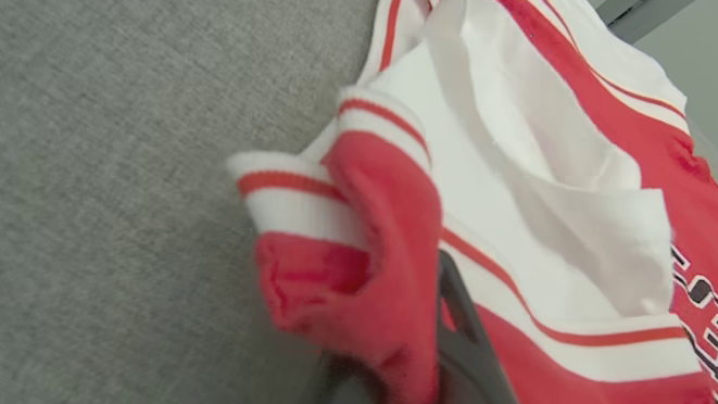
Q: What's the depth of the spot at (608, 230) in this frame?
(A) 83 cm
(B) 48 cm
(C) 27 cm
(D) 16 cm
A: D
Q: Depth comparison between the spot at (200, 171) and the spot at (295, 76): which is farther?
(A) the spot at (200, 171)
(B) the spot at (295, 76)
A: B
Q: Has the spot at (148, 87) got more than 20 cm of space between it and the camera?
(A) Yes
(B) No
A: B
